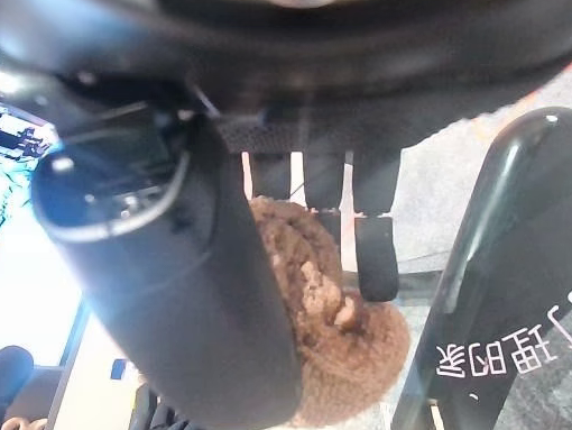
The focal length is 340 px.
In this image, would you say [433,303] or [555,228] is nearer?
[555,228]

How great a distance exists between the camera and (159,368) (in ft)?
0.22

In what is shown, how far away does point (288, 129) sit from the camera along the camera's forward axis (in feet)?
0.22

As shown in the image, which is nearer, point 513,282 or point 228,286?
point 228,286

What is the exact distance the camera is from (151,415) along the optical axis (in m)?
0.21

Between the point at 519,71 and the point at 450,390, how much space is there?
0.27m

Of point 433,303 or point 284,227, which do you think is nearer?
point 284,227

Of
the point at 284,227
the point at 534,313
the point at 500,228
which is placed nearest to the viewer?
the point at 284,227

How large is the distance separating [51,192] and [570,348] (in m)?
0.26

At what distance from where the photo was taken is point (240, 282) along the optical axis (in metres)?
0.06

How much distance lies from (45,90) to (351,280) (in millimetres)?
107

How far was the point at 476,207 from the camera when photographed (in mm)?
275

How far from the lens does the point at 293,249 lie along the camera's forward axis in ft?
0.38

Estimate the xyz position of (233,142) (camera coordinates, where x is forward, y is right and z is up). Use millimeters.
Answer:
(73, -11, 15)

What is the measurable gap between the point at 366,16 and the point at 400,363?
0.361 feet

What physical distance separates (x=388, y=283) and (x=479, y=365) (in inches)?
6.69

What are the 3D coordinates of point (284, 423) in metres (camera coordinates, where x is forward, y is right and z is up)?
(0.095, -0.001, -0.062)

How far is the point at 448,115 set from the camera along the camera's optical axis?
0.202 feet

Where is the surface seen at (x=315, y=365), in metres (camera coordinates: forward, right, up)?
(0.102, 0.009, -0.047)

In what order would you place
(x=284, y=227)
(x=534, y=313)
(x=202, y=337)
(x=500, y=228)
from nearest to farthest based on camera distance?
(x=202, y=337)
(x=284, y=227)
(x=534, y=313)
(x=500, y=228)

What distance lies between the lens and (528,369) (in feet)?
0.67

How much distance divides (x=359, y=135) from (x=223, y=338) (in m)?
0.05

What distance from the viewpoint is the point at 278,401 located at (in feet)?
0.28
